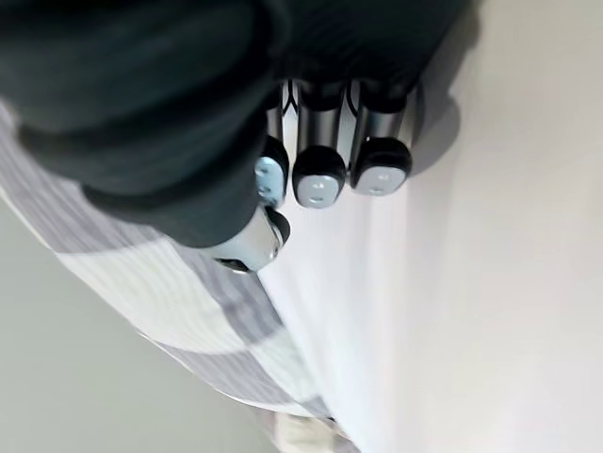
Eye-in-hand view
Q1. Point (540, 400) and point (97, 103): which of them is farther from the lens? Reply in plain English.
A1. I'd go with point (540, 400).

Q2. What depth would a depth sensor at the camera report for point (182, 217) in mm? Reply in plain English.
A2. 74 mm from the camera.

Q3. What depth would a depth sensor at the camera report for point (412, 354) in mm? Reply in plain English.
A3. It's roughly 210 mm from the lens.

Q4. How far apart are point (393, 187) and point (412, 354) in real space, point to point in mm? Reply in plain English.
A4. Straight line: 160 mm.

